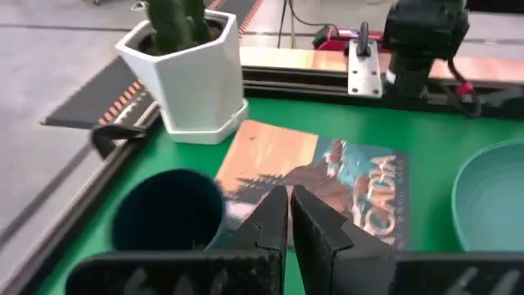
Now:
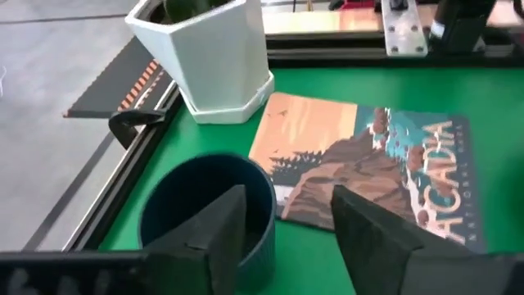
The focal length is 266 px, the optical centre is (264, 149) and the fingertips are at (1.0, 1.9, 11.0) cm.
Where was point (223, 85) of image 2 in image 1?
[200, 109]
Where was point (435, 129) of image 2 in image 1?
[381, 161]
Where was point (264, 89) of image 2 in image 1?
[237, 116]
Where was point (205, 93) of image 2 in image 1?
[184, 115]
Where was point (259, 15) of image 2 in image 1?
[236, 51]
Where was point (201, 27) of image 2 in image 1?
[183, 59]
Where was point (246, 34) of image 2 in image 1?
[223, 68]
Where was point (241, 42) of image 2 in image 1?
[219, 74]
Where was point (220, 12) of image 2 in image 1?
[201, 48]
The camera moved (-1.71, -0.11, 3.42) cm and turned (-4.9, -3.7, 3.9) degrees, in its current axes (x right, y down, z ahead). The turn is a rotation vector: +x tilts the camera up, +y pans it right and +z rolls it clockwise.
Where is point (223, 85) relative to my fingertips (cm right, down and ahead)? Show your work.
In image 1: (200, 109)
Lens distortion: small
Without the rotation = (200, 109) rotated by (4.9, 3.7, -3.9) degrees = (214, 90)
Shift in x = 214 - 223 = -9 px, too small to triangulate
Depth by eye: about 29.5 cm
Right of the camera = (x - centre x) * depth / focal length = (223 - 264) * 29.5 / 266 = -4.5 cm
Down from the camera = (y - centre y) * depth / focal length = (85 - 149) * 29.5 / 266 = -7.1 cm
From the fingertips = (right, down, depth) - fingertips = (-4.5, -7.1, 29.5) - (1.0, 1.9, 11.0) = (-5.5, -9.0, 18.5) cm
Between the fingers? no
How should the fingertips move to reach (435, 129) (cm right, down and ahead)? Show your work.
In image 1: (381, 161)
Lens distortion: small
Without the rotation = (381, 161) rotated by (4.9, 3.7, -3.9) degrees = (402, 129)
Shift in x = 402 - 435 = -33 px
Pixels from centre = 402 - 264 = 138 px
Depth = (focal length * move right - pixels from centre * move ahead) / shift = (266 * (-1.71) - 138 * 3.42) / (-33) = (-454.86 - 471.96) / (-33) = -926.82 / (-33) = 28.1 cm
Right of the camera: about 18.3 cm
Down from the camera: about -2.2 cm
From the fingertips = (right, down, depth) - fingertips = (18.3, -2.2, 28.1) - (1.0, 1.9, 11.0) = (17.3, -4.1, 17.1) cm
Between the fingers? no
